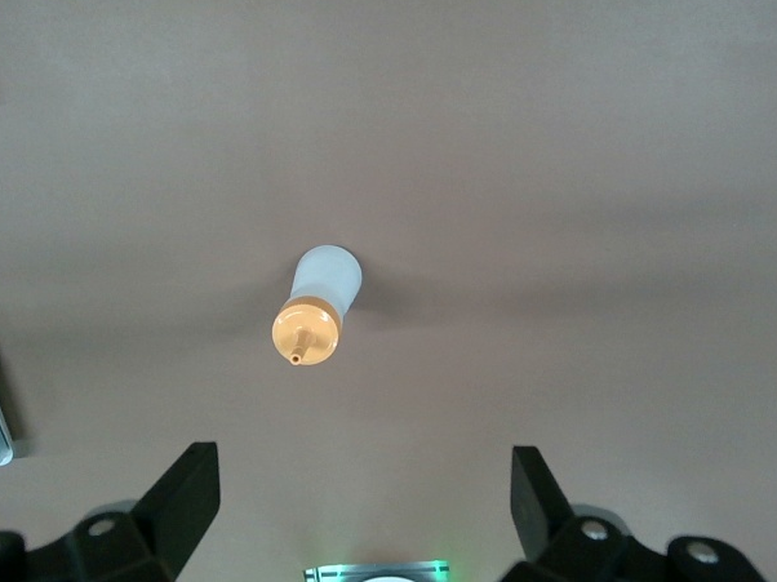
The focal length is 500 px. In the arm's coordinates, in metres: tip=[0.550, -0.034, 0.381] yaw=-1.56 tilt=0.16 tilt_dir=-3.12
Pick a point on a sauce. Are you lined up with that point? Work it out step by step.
Sauce: at (316, 309)
Where the gripper would land: (387, 232)
Offset right in the picture ≈ -0.052 m
Offset up in the picture ≈ -0.029 m
Picture right, in the arm's axes = (cos(yaw), sin(yaw)) = (cos(-1.56), sin(-1.56)) = (0.011, -1.000)
Picture up, in the arm's axes = (-sin(yaw), cos(yaw)) = (1.000, 0.011)
Move = offset right × picture right + offset up × picture up = -0.052 × (0.011, -1.000) + (-0.029) × (1.000, 0.011) = (-0.030, 0.052) m
New position = tip + move = (0.550, -0.034) + (-0.030, 0.052) = (0.520, 0.018) m
Length of the move = √((-0.030)² + 0.052²) = 0.060 m
Lined up (within 0.02 m)? 0.060 ≥ 0.02, so no
